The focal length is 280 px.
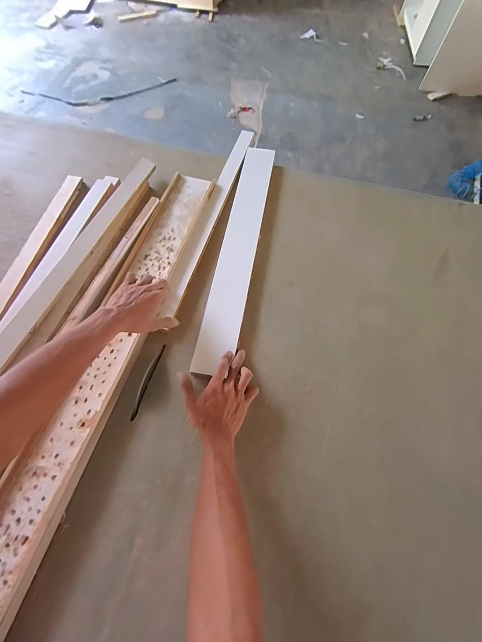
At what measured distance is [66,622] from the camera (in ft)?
1.366

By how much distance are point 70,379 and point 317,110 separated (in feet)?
8.252

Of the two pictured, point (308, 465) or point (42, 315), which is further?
point (42, 315)

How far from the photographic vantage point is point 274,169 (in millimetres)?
819

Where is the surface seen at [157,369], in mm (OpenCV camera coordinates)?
(-171, 99, 583)

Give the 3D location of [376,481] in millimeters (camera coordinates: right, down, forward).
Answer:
(239, 285, 503)

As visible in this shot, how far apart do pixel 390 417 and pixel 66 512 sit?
0.600m

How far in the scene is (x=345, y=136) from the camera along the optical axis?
6.596ft

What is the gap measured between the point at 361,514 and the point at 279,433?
182 millimetres

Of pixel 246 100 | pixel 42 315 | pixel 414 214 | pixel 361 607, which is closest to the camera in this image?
pixel 361 607

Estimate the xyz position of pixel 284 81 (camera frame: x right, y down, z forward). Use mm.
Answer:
(345, -1879, 2232)

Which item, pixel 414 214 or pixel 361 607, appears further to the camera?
pixel 414 214

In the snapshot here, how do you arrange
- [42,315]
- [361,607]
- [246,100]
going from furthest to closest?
[246,100], [42,315], [361,607]

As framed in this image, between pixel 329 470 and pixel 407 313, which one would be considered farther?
pixel 407 313

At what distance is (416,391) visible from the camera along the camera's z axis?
1.865ft

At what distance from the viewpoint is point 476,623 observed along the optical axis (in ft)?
1.389

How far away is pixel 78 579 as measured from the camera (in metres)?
0.439

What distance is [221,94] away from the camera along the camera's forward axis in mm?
2157

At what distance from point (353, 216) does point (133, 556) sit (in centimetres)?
85.6

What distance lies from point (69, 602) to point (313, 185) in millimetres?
1003

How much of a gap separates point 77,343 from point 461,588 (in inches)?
27.08

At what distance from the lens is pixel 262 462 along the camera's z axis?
20.22 inches

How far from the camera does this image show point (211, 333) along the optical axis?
1.969ft
